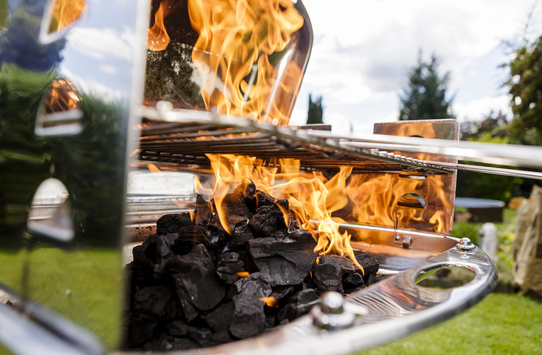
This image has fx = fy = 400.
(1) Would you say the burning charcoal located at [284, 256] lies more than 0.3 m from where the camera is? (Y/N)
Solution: Y
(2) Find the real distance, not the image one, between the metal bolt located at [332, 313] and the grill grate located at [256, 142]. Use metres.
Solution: 0.185 m
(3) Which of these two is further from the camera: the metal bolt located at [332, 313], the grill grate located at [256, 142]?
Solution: the grill grate
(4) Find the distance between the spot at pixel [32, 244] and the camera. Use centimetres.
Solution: 39.3 cm
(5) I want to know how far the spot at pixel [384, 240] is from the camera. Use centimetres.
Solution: 76.6 cm
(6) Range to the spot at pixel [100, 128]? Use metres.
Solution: 0.327 m
